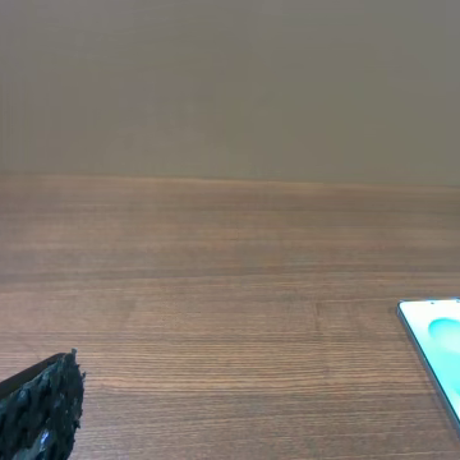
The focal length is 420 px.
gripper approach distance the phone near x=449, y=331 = 21.0 centimeters.
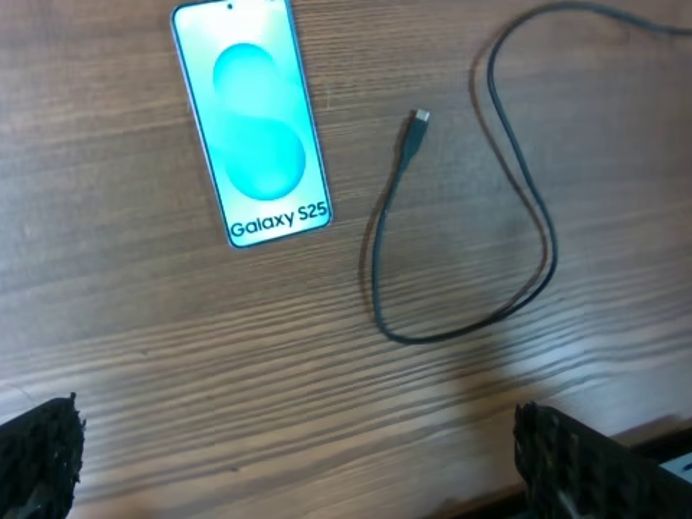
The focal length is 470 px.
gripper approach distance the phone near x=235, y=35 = 23.3 centimeters.
